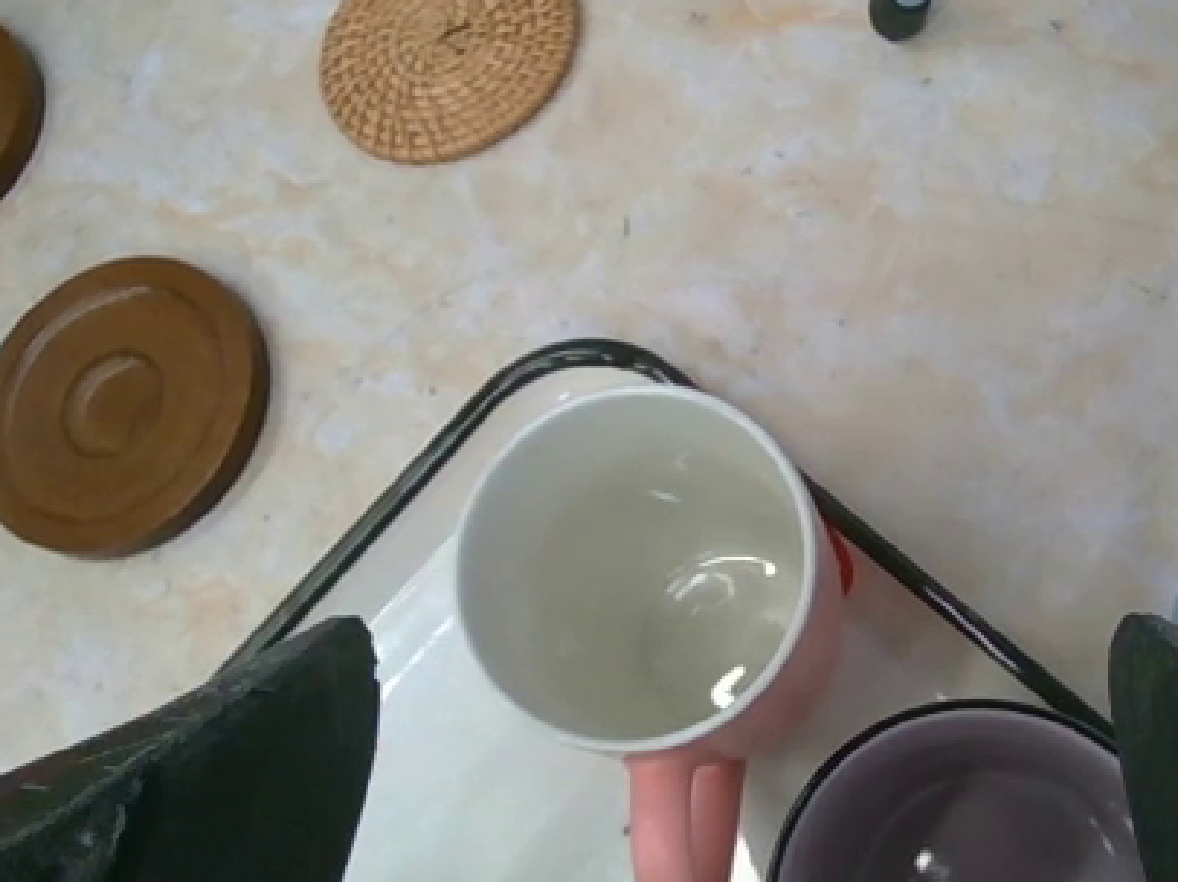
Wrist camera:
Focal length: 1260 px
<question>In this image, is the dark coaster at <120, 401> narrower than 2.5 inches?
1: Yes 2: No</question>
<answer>2</answer>
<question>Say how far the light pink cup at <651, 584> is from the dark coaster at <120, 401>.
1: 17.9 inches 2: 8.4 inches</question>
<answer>2</answer>
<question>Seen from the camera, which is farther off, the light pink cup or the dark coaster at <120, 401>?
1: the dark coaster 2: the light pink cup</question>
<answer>1</answer>
